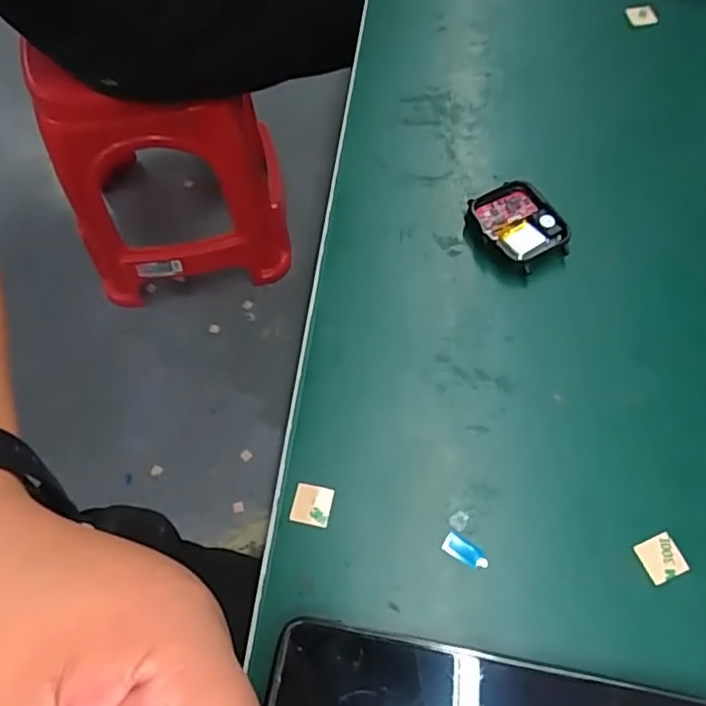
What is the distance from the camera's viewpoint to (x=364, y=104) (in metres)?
0.349

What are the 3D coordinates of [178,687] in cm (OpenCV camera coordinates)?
(-4.1, 7.9, 14.2)

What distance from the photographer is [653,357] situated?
273 millimetres

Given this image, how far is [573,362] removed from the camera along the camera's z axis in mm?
266

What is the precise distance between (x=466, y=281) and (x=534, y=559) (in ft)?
0.421

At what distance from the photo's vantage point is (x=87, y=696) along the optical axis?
0.467ft

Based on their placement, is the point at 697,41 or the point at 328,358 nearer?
the point at 328,358

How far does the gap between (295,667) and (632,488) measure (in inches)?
5.84

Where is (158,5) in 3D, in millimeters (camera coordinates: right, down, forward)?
(-198, -352, 609)

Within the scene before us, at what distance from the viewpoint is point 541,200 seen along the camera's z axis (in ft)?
0.972

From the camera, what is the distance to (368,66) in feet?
1.217

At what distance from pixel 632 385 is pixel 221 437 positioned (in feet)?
2.728

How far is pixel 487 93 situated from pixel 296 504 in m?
0.253

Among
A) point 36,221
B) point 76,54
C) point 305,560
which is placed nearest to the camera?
point 305,560

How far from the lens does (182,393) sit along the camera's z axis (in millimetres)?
1075

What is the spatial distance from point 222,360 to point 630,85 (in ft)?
2.763

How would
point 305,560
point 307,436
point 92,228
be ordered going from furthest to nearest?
point 92,228 → point 307,436 → point 305,560

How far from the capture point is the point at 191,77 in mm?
733

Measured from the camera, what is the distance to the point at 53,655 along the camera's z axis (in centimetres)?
14.1

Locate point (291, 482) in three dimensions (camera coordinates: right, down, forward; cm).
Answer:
(-2.5, 5.3, 24.7)

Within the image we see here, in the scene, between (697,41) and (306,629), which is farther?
(697,41)

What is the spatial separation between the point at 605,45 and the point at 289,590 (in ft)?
1.196

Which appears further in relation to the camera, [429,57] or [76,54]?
[76,54]
